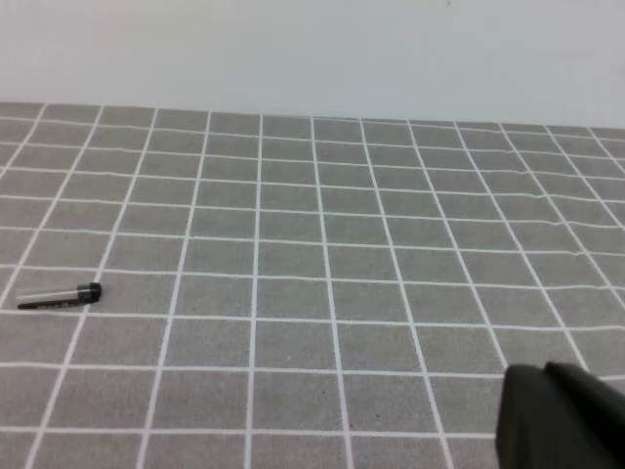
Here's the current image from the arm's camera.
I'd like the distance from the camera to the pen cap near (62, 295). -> About 352 mm
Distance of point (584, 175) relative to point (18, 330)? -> About 485 mm
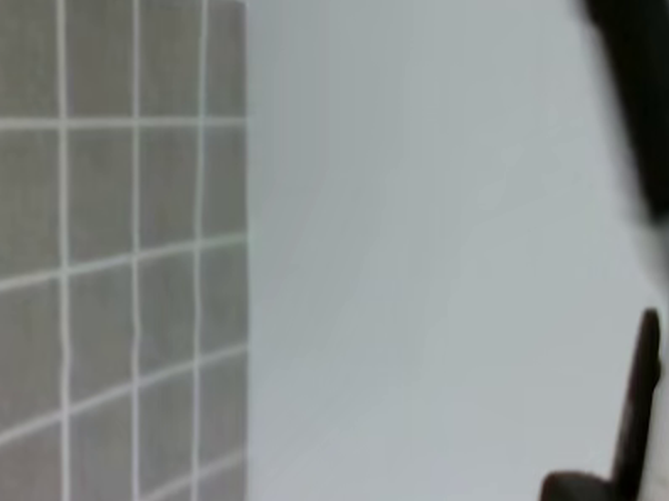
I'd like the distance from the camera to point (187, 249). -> About 440 mm
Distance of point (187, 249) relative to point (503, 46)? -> About 155 mm
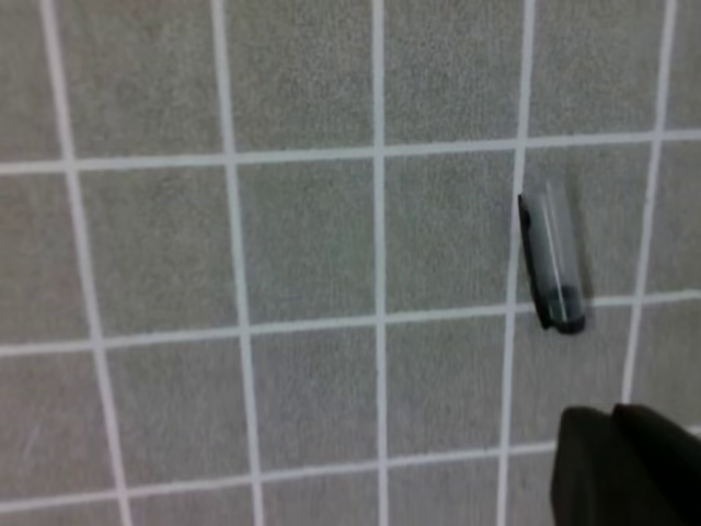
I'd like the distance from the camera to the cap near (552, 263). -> About 186 mm
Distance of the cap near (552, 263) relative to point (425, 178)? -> About 43 mm
